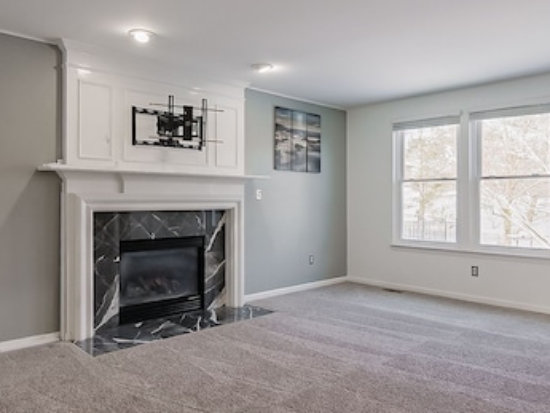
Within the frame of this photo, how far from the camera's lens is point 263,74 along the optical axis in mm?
5059

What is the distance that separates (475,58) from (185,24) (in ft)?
8.73

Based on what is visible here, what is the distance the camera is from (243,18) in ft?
11.6

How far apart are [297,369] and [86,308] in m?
1.97

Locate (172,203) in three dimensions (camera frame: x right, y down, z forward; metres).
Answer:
(-1.00, -0.04, 4.91)

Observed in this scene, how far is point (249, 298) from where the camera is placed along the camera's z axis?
572 cm

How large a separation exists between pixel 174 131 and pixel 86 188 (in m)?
1.06

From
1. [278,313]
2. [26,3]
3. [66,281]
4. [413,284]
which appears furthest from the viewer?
[413,284]

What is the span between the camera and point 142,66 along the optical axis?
15.2ft

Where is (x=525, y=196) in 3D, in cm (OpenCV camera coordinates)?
(275, -11, 521)

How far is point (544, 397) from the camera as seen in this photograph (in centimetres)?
296

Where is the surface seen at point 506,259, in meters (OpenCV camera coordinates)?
(2.57, 0.57, 5.33)

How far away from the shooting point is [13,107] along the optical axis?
13.1 ft

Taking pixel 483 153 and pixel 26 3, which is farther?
pixel 483 153

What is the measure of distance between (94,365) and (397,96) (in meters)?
4.54

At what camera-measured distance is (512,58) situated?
4383mm

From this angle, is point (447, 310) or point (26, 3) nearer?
point (26, 3)

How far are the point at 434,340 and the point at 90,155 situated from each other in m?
3.37

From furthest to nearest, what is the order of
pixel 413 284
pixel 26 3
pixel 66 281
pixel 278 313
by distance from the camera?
pixel 413 284 → pixel 278 313 → pixel 66 281 → pixel 26 3

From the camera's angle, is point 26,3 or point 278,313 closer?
point 26,3

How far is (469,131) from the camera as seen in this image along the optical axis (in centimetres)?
559

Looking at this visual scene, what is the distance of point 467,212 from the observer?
565cm

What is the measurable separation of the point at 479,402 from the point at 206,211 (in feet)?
10.9
